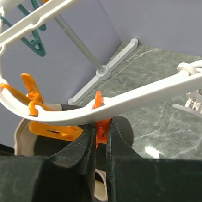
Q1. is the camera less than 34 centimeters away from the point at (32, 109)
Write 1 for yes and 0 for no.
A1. 1

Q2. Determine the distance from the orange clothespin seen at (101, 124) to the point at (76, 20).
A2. 61.9 centimeters

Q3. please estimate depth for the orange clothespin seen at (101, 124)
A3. 13.6 centimeters

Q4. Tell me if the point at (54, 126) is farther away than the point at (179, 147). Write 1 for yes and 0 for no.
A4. 0

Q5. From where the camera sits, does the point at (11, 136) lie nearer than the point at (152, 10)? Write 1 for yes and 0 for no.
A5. 0

